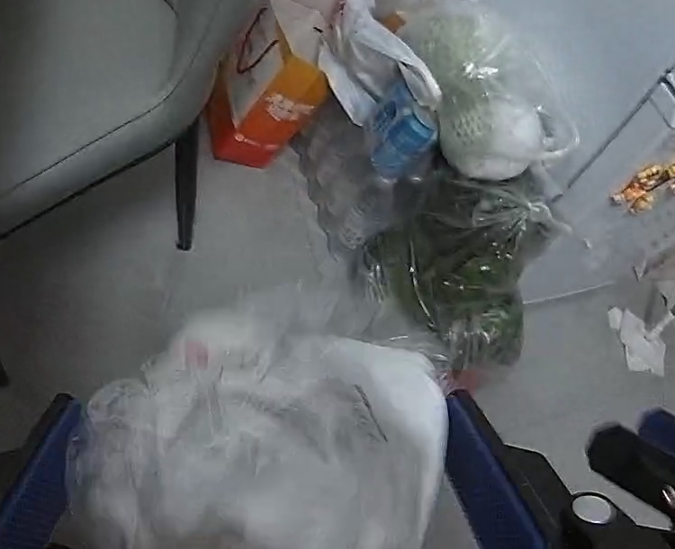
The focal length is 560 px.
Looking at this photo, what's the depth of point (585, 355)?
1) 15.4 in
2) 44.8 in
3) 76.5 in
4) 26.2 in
2
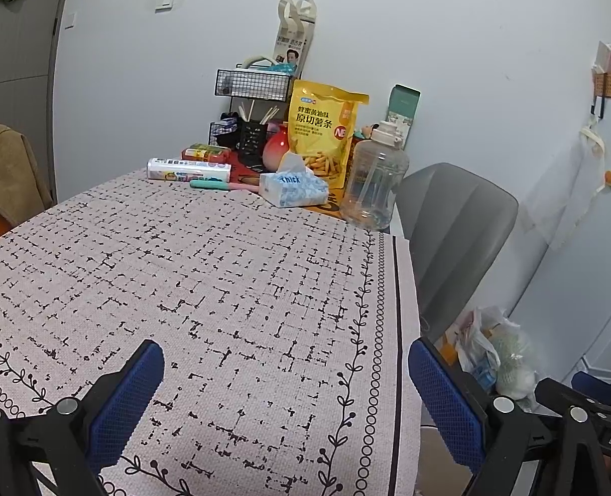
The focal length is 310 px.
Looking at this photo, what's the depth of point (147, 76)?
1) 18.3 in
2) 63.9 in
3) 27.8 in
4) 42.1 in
4
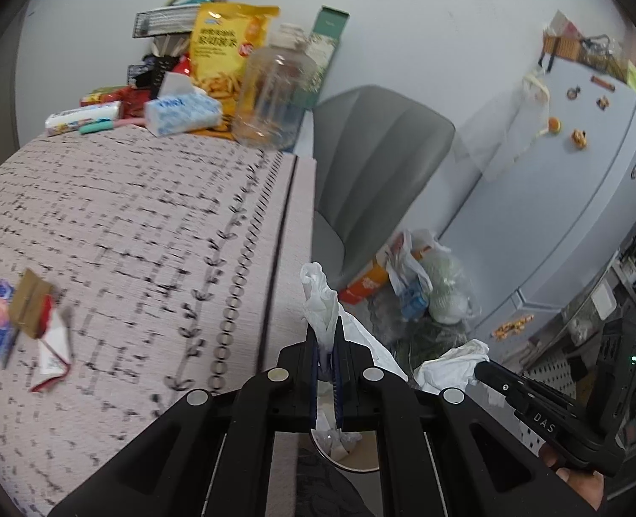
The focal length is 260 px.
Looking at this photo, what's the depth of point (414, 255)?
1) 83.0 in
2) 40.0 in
2
